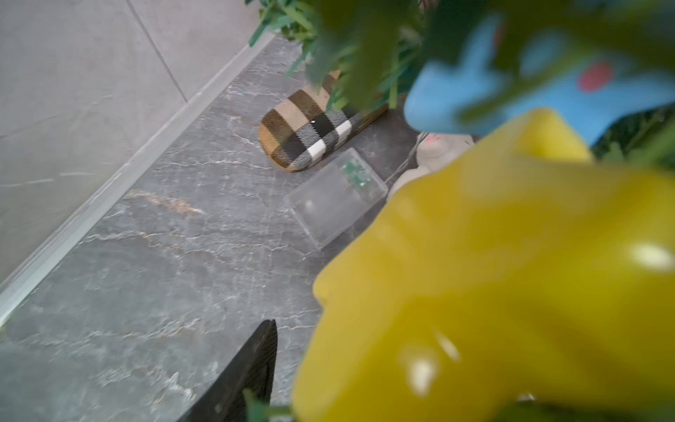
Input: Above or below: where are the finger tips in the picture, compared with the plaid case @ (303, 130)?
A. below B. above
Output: A
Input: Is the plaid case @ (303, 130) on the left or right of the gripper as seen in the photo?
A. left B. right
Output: A
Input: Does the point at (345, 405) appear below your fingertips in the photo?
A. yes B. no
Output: A
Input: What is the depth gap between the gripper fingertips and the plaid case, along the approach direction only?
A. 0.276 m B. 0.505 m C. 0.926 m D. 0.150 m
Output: D
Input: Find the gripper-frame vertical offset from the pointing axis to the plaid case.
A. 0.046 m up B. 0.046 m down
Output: A
